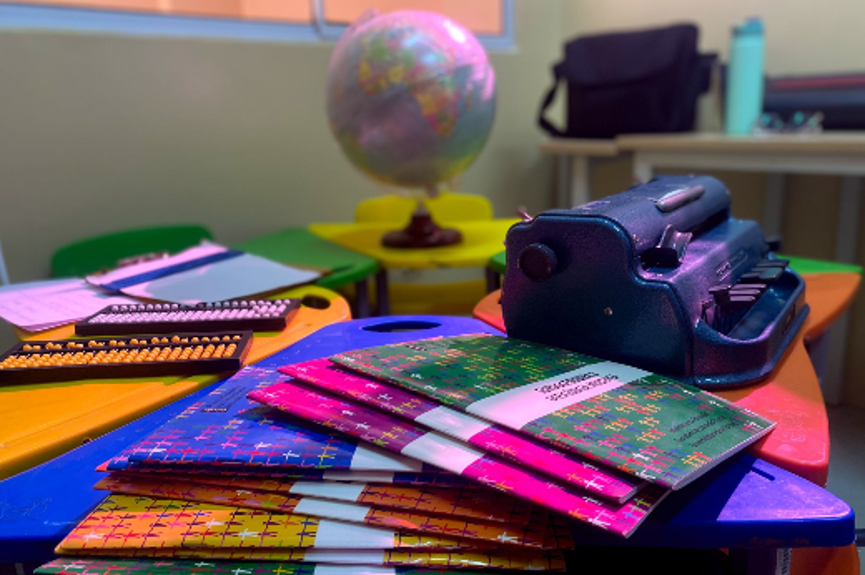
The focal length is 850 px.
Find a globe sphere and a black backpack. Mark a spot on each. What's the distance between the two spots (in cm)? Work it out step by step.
Globe sphere: pixel (410, 97), depth ≈ 121.0 cm
Black backpack: pixel (631, 83), depth ≈ 196.0 cm
Offset in the image plane ≈ 53.2 cm
Depth offset = 196.0 - 121.0 = 75.0 cm
Total distance = √(offset in the image plane² + depth offset²) = √(53.2² + 75.0²) = 92.0 cm
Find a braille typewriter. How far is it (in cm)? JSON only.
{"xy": [654, 283], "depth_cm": 68.2}
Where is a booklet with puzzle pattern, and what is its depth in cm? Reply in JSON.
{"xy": [230, 529], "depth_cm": 55.2}
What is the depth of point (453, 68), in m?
1.230
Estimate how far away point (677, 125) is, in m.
1.927
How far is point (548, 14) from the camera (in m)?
2.367
